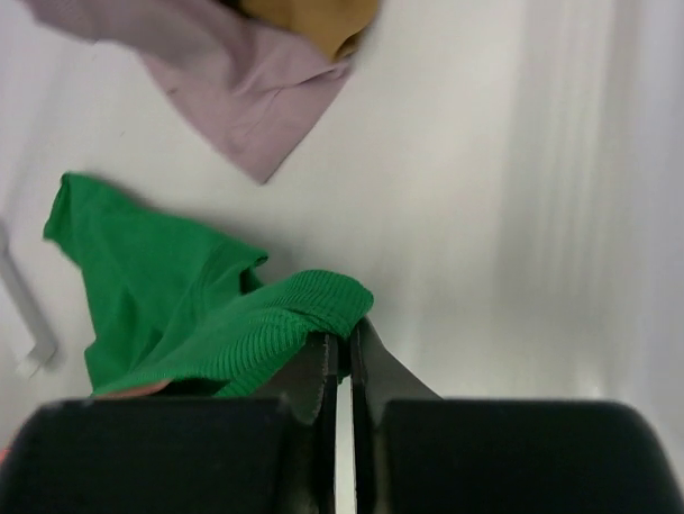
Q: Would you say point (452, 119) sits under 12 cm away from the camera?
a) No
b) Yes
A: a
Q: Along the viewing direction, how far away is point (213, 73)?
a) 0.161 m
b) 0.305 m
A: b
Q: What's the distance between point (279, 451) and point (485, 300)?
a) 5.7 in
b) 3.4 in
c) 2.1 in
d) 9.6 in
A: d
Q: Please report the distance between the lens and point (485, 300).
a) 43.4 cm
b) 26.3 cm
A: b
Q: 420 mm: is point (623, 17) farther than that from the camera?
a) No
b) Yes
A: a
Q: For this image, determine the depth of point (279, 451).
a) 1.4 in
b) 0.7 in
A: a
